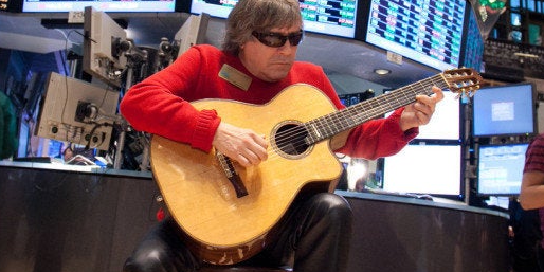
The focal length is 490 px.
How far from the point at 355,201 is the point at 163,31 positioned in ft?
8.61

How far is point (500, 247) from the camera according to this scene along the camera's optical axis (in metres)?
2.96

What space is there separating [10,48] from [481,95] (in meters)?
5.42

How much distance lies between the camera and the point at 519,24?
13158 millimetres

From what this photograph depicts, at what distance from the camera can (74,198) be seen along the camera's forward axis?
2674 mm

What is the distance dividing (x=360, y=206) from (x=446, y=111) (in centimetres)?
221

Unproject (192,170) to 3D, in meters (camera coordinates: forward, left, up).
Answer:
(1.61, 0.27, -0.12)

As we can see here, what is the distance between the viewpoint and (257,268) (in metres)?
1.61

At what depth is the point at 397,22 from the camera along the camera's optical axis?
458 centimetres

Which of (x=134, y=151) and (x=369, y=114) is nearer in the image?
(x=369, y=114)

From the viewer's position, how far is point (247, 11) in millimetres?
1991

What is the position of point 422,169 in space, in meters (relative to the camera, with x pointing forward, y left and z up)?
(4.40, -1.34, -0.30)

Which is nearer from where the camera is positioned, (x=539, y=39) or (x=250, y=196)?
(x=250, y=196)

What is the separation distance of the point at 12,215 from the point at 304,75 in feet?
6.09

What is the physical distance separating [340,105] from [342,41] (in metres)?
2.30

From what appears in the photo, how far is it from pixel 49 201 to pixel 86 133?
65cm

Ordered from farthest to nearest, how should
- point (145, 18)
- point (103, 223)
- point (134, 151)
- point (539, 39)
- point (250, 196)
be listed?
point (539, 39), point (145, 18), point (134, 151), point (103, 223), point (250, 196)

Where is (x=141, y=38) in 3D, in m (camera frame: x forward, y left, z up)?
(4.70, 1.26, 0.94)

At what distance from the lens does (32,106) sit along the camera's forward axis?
4.05 m

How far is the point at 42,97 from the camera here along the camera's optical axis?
3002 millimetres

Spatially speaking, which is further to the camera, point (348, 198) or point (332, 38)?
point (332, 38)

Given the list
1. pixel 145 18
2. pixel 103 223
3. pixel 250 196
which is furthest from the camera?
pixel 145 18

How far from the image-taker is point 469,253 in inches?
111
